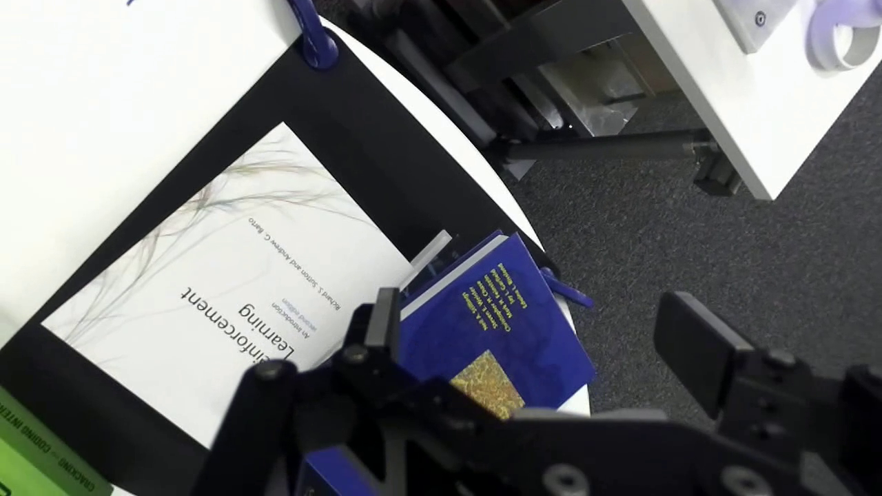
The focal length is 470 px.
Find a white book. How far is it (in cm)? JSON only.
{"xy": [237, 290], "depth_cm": 39.4}
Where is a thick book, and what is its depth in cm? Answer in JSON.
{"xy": [44, 470], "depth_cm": 37.1}
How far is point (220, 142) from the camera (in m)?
0.41
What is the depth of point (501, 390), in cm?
44.4
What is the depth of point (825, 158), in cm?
172.8
